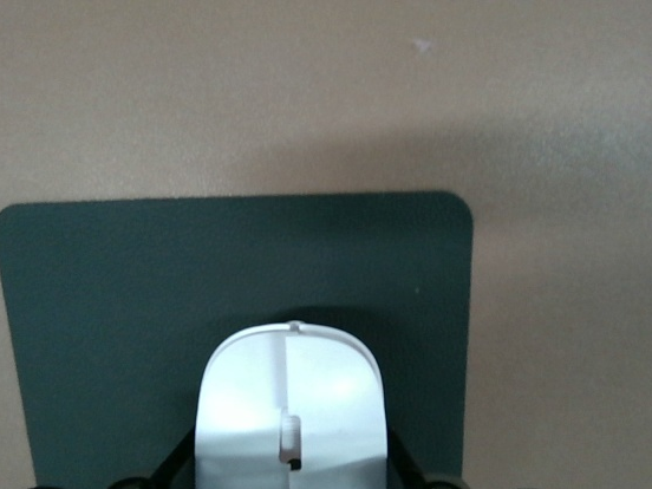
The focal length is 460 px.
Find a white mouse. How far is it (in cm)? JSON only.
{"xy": [291, 425], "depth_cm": 13.2}
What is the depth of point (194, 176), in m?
0.152
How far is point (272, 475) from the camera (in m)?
0.133
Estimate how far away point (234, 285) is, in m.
0.158
